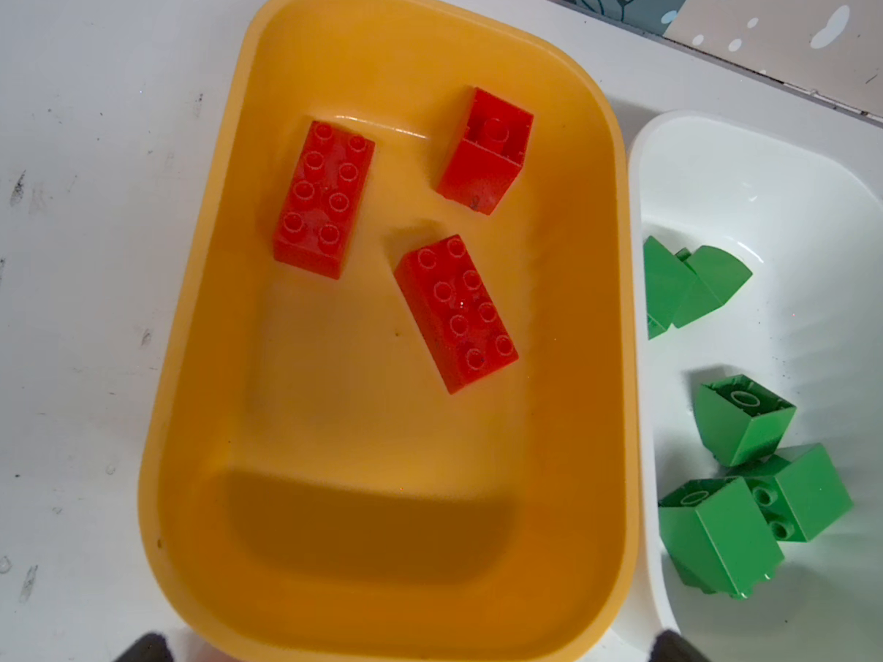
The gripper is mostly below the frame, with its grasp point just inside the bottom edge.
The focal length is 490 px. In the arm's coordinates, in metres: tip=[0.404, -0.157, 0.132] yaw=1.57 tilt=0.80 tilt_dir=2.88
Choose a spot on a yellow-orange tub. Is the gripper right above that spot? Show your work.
Yellow-orange tub: pixel (368, 552)
Going straight down, the gripper lands at: (329, 594)
Gap right in the image ≈ 0.016 m
Gap up in the image ≈ 0.015 m
Image right, in the arm's axes = (cos(yaw), sin(yaw)) = (cos(1.57), sin(1.57)) = (0.001, 1.000)
Image up, in the arm's axes = (-sin(yaw), cos(yaw)) = (-1.000, 0.001)
Move = gap right × image right + gap up × image up = 0.016 × (0.001, 1.000) + 0.015 × (-1.000, 0.001) = (-0.015, 0.016) m
Goal = tip + move = (0.404, -0.157) + (-0.015, 0.016) = (0.389, -0.141) m
Length of the move = √((-0.015)² + 0.016²) = 0.022 m
Lined up (within 0.02 m)? 0.022 ≥ 0.02, so no
